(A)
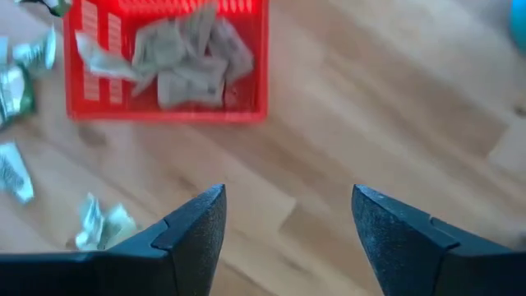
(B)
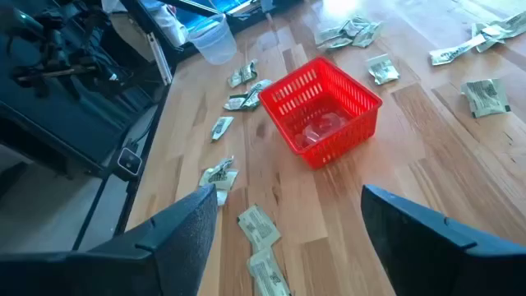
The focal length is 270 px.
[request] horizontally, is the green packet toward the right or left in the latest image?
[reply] right
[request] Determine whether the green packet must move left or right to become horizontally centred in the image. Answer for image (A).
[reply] right
